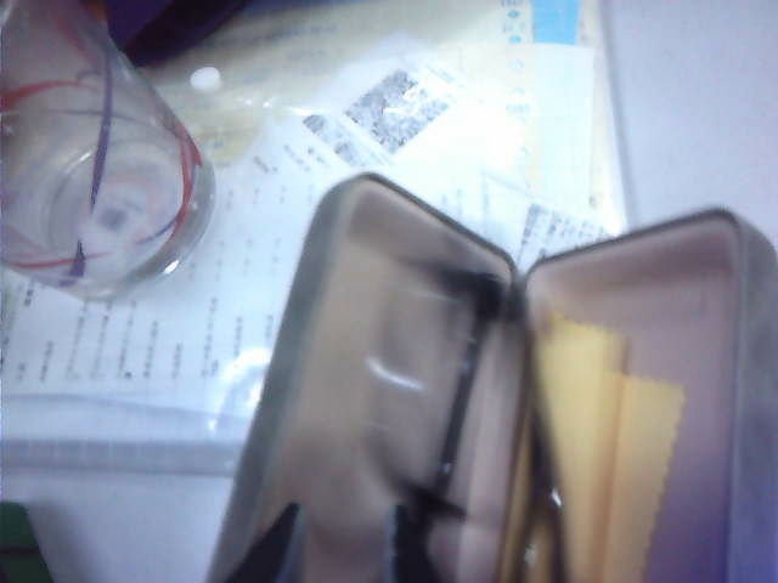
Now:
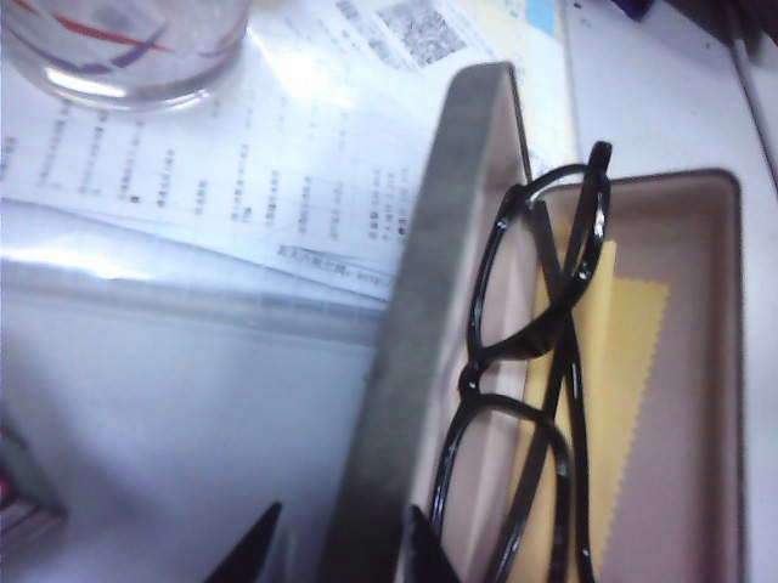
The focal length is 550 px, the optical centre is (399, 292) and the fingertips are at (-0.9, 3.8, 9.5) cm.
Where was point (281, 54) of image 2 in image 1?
[250, 195]
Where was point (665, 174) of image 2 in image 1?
[657, 223]
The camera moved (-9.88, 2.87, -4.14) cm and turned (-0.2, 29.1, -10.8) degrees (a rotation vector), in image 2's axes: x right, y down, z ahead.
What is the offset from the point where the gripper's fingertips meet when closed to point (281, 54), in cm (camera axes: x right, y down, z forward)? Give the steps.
In image 1: (250, 195)
Lens distortion: small
With the camera's turn undone = (250, 195) rotated by (0.2, -29.1, 10.8) degrees = (-102, 93)
Shift in x = -102 − 281 = -383 px
Pixels from centre = -102 − 399 = -501 px
Depth = (focal length × move right − pixels from centre × move ahead) ÷ shift = (550 × (-9.88) − (-501) × (-4.14)) ÷ (-383) = (-5434 − 2074.14) ÷ (-383) = -7508.14 ÷ (-383) = 19.6 cm
Right of the camera = (x − centre x) × depth ÷ focal length = (281 − 399) × 19.6 ÷ 550 = -4.2 cm
Down from the camera = (y − centre y) × depth ÷ focal length = (54 − 292) × 19.6 ÷ 550 = -8.5 cm
From the fingertips = (right, down, depth) − fingertips = (-4.2, -8.5, 19.6) − (-0.9, 3.8, 9.5) = (-3.3, -12.3, 10.1) cm
Between the fingers? no
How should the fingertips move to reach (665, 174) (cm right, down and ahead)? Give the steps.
In image 1: (657, 223)
Lens distortion: small
With the camera's turn undone = (657, 223) rotated by (0.2, -29.1, 10.8) degrees = (370, 247)
Shift in x = 370 − 665 = -295 px
Pixels from centre = 370 − 399 = -29 px
Depth = (focal length × move right − pixels from centre × move ahead) ÷ shift = (550 × (-9.88) − (-29) × (-4.14)) ÷ (-295) = (-5434 − 120.06) ÷ (-295) = -5554.06 ÷ (-295) = 18.8 cm
Right of the camera = (x − centre x) × depth ÷ focal length = (665 − 399) × 18.8 ÷ 550 = 9.1 cm
Down from the camera = (y − centre y) × depth ÷ focal length = (174 − 292) × 18.8 ÷ 550 = -4.0 cm
From the fingertips = (right, down, depth) − fingertips = (9.1, -4.0, 18.8) − (-0.9, 3.8, 9.5) = (10.0, -7.8, 9.3) cm
Between the fingers? no
